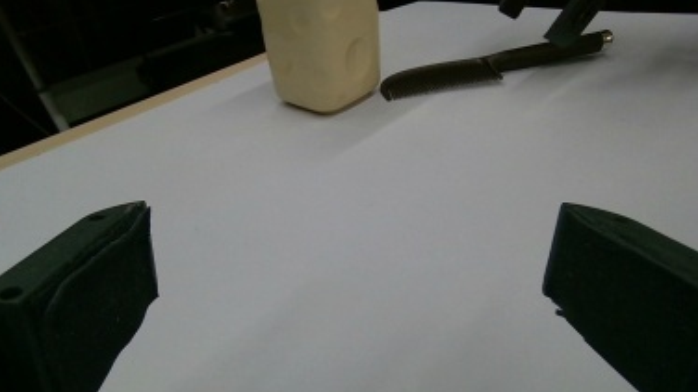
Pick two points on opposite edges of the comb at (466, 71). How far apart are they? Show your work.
True span ≈ 22.1 cm
Edge pixels: (382, 88), (610, 44)
Span in the image = sqrt((610 - 382)^2 + (88 - 44)^2) = 232 px
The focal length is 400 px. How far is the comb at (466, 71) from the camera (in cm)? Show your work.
Depth = focal length * true span / span in the image = 400 * 22.1 / 232 = 38.1 cm
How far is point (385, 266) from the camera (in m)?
0.21
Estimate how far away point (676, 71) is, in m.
0.35
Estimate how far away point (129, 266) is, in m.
0.08
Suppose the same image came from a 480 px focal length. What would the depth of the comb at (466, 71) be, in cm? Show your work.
Depth = focal length * true span / span in the image = 480 * 22.1 / 232 = 45.7 cm
